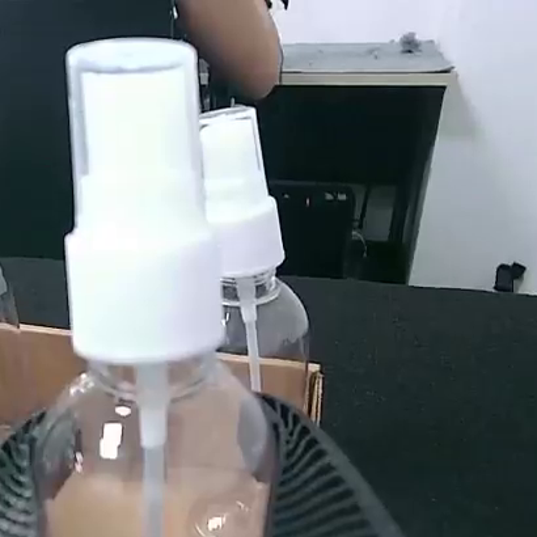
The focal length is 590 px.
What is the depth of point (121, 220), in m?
0.092
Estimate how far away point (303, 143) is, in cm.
163.7
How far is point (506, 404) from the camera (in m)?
0.282
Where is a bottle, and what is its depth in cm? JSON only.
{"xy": [265, 314], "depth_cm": 17.2}
